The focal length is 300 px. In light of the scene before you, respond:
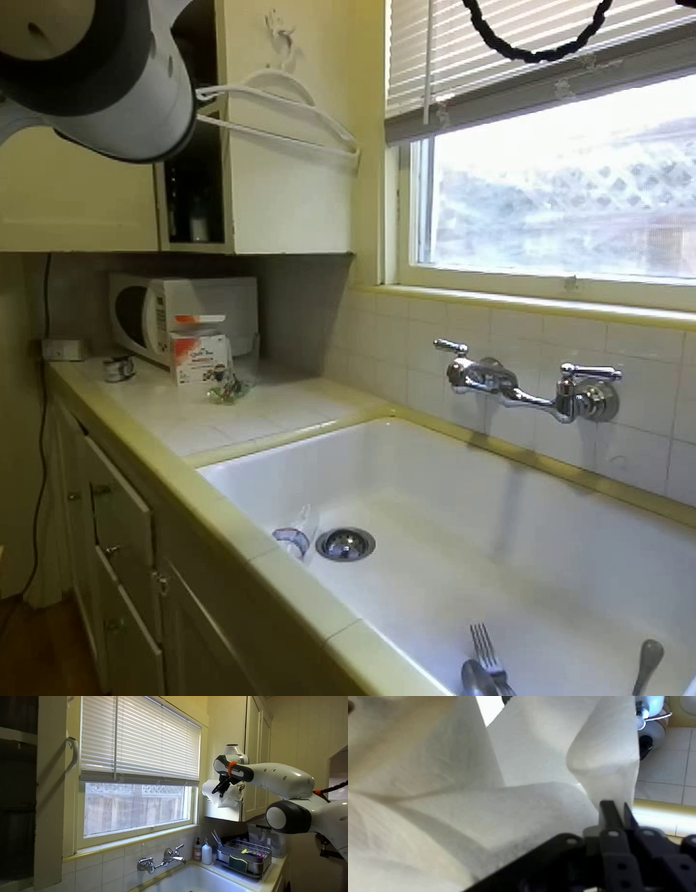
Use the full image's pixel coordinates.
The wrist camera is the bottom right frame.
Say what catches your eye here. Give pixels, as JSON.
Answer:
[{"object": "paper", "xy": [538, 739]}]

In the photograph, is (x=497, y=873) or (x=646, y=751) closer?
(x=497, y=873)

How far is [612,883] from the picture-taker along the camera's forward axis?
0.283ft

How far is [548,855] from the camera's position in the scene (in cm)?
11.0

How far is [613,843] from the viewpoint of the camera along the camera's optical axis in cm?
11.6

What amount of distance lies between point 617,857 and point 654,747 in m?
0.537

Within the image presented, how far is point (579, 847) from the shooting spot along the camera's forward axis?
11.8 centimetres

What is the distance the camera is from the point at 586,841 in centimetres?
12.6

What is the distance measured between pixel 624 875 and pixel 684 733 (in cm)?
62.7

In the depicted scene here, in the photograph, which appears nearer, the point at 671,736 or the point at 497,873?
the point at 497,873

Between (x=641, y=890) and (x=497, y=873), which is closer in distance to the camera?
(x=641, y=890)

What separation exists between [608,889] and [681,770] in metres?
0.529

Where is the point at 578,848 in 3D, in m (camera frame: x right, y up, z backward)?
(0.022, -0.022, -0.117)

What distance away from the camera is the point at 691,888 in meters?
0.082

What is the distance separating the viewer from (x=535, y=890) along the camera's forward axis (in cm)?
10.1

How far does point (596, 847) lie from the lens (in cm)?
11.9

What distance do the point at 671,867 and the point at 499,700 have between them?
0.328 meters

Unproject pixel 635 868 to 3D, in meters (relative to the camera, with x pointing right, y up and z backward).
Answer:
(0.037, -0.024, -0.093)
